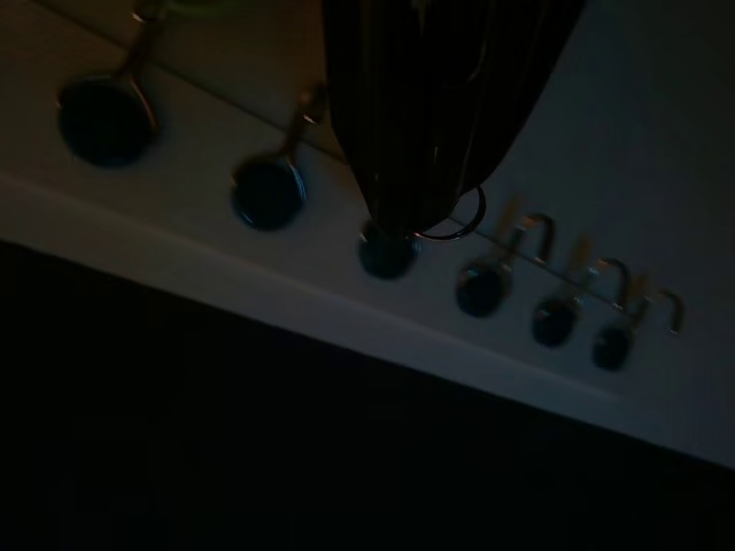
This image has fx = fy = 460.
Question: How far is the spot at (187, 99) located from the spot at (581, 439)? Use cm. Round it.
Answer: 21 cm

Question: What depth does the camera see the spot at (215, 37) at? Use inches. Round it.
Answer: 5 in

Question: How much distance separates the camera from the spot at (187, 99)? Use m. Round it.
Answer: 0.12 m

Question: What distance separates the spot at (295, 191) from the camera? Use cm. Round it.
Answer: 13 cm

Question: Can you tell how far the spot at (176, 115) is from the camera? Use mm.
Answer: 117 mm

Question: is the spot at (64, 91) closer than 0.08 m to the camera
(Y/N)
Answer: N

